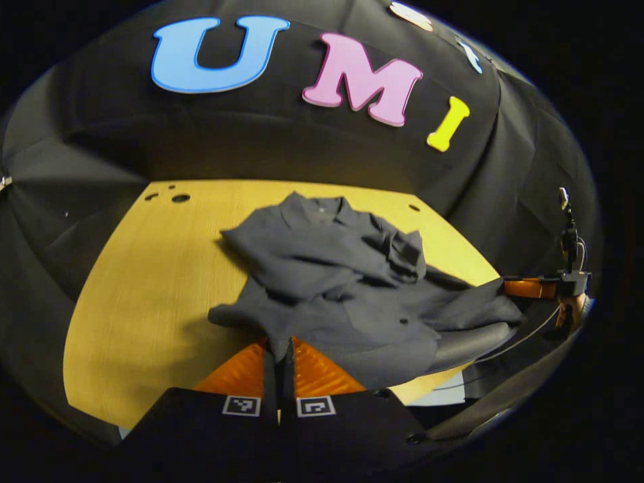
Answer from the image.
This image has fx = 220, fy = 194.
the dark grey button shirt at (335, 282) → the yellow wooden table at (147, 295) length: 12 inches
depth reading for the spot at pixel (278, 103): 16 inches
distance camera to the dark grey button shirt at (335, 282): 13 inches
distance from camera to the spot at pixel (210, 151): 19 inches
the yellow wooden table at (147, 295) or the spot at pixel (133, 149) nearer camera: the yellow wooden table at (147, 295)
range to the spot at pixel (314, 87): 16 inches
